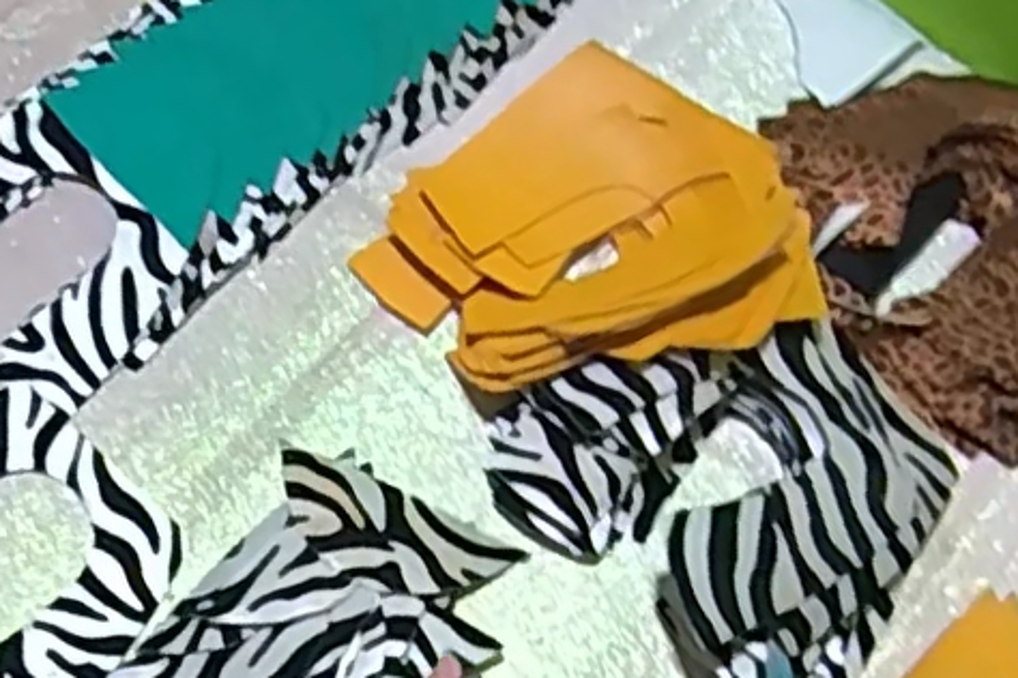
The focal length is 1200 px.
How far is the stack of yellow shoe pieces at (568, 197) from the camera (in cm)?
55.8
